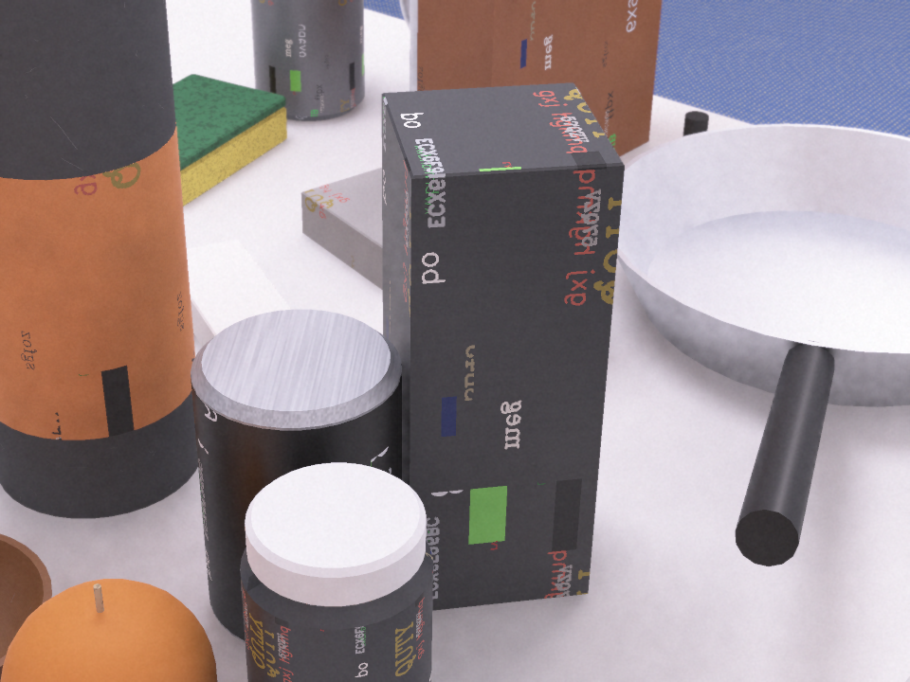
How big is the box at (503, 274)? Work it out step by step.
Physical span ~ 19.7 cm
Endpoints: (502, 87), (505, 602)
Span in pixels = sqrt((505 - 502)**2 + (602 - 87)**2) = 515 px
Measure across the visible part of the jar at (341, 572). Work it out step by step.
Physical span ~ 6.0 cm
Endpoints: (240, 572), (432, 572)
Span in pixels = 432 - 240 = 192 px
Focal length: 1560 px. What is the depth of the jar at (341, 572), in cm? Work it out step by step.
Depth = focal length * physical span / span in pixels = 1560 * 6.0 / 192 = 48.8 cm
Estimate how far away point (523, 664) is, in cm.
57.7
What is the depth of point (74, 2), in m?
0.53
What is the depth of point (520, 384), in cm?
55.1
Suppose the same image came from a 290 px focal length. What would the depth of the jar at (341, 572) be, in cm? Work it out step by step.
Depth = focal length * physical span / span in pixels = 290 * 6.0 / 192 = 9.1 cm
